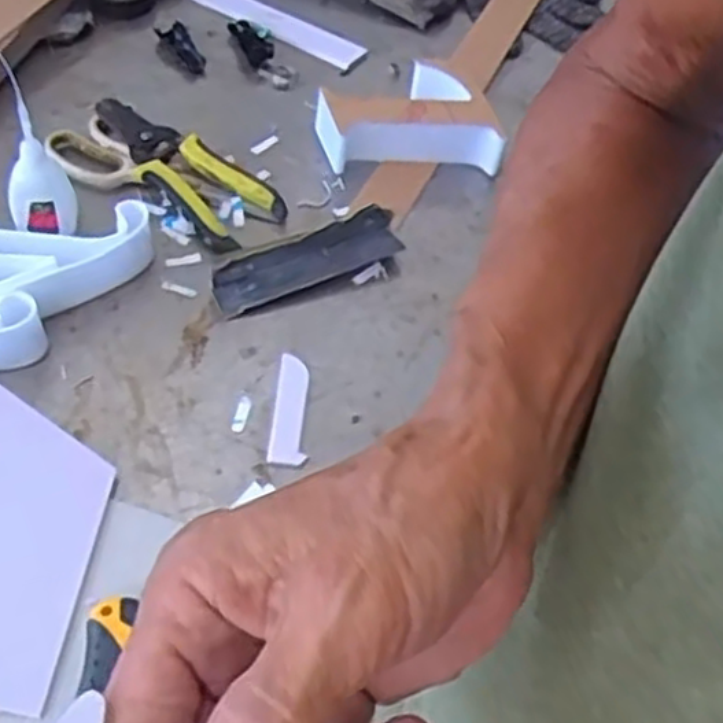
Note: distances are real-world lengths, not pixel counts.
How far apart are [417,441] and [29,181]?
45.0cm

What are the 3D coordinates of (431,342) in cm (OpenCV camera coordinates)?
(4.5, -1.4, 63.4)

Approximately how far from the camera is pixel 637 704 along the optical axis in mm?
271

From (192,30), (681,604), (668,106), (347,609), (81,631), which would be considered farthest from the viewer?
(192,30)

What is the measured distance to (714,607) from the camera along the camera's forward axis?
26.7cm

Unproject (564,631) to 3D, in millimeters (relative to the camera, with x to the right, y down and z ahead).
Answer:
(57, 76, 289)

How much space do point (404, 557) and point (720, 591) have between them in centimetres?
9.6

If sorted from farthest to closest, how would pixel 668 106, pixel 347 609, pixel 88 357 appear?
pixel 88 357
pixel 668 106
pixel 347 609

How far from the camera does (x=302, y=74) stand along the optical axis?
2.547 feet

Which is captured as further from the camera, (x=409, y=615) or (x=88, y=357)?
(x=88, y=357)

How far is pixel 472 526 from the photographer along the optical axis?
0.803 feet

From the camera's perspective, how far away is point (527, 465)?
0.892ft

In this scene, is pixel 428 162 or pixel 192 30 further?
pixel 192 30

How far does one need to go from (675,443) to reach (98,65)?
0.623 meters

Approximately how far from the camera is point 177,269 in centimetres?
64.0

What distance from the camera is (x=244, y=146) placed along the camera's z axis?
2.367 feet

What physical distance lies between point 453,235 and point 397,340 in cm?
10.9

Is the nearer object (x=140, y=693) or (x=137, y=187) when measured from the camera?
(x=140, y=693)

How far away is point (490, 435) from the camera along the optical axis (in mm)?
261

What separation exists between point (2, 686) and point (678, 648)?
33.8cm

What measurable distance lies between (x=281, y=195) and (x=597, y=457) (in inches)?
17.78

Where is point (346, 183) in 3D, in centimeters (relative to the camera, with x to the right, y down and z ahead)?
(-1.2, -13.7, 70.8)

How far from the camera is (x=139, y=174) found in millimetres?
680
